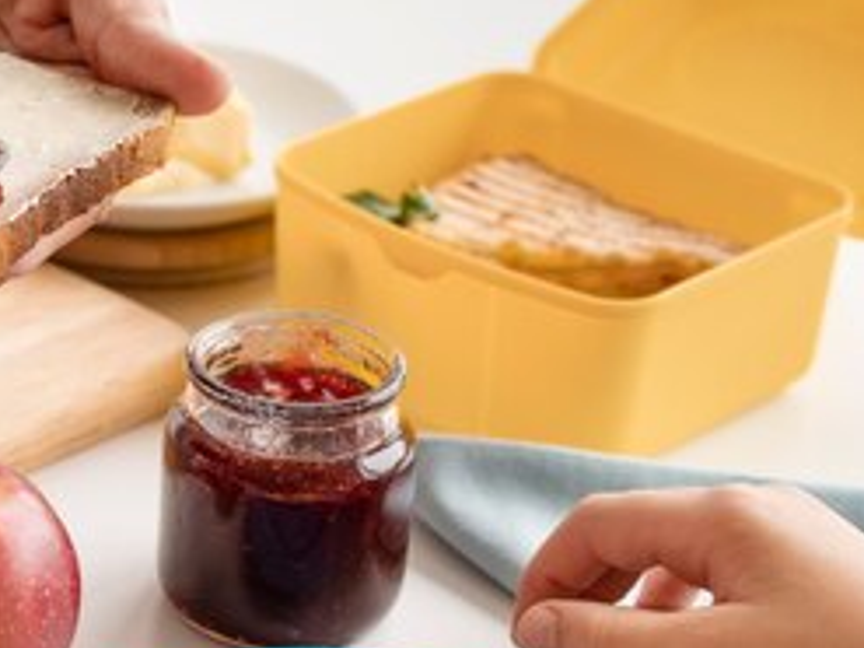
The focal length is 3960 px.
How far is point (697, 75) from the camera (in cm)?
112.8
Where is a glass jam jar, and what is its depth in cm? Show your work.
Position in the image: (285, 481)
Edges: (278, 642), (295, 313)
Apparent size = √((295 - 278)² + (642 - 313)²) = 329 px
True size ≈ 7.4 cm
Distance = focal length · true size / apparent size = 3960 · 7.4 / 329 = 89.1 cm
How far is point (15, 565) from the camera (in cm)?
85.3
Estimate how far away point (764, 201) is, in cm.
102.4
